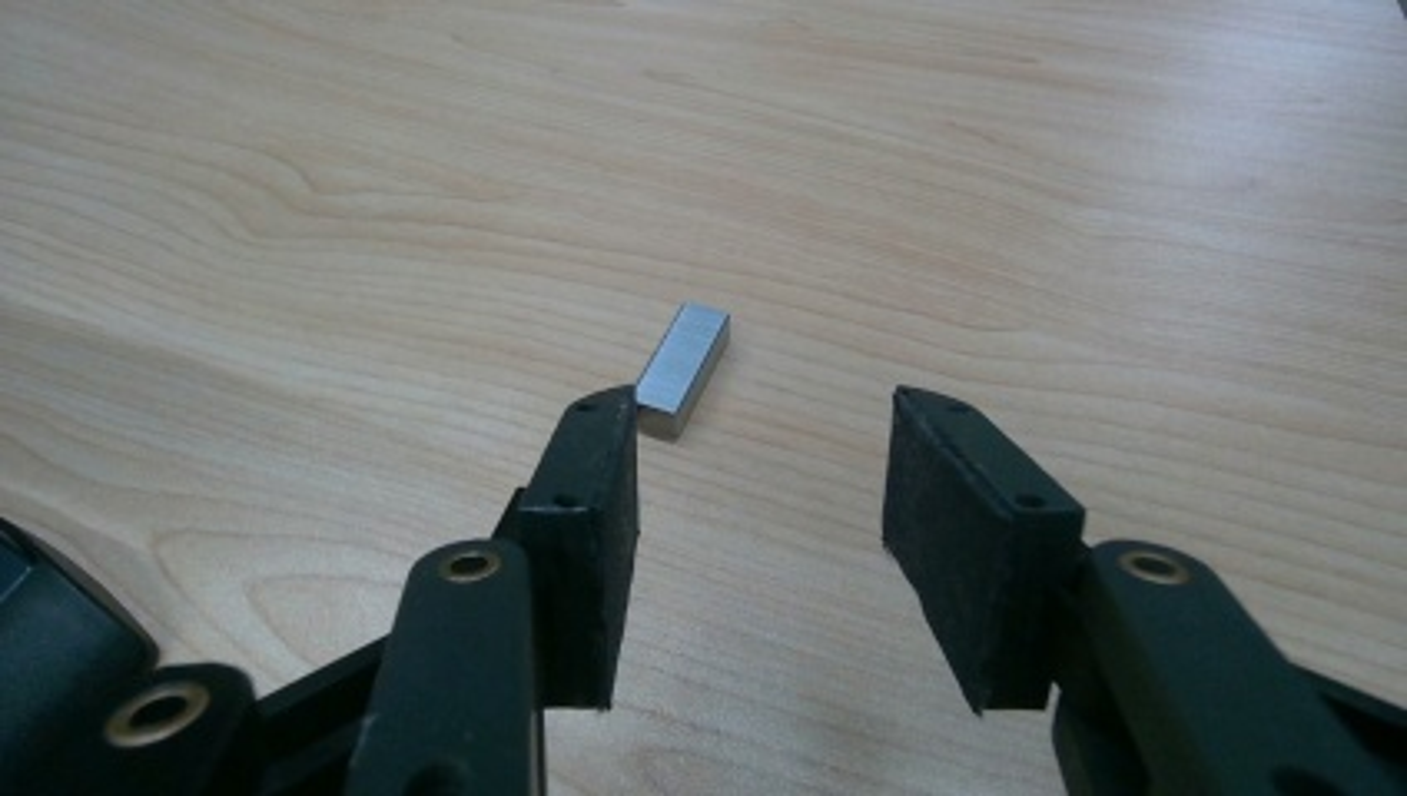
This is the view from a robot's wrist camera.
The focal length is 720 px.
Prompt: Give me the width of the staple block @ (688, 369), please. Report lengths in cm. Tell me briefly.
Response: Side to side, the width of the staple block @ (688, 369) is about 1.5 centimetres.

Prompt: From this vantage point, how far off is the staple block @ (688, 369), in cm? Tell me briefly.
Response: Looking through the camera, the staple block @ (688, 369) is about 17.2 centimetres away.

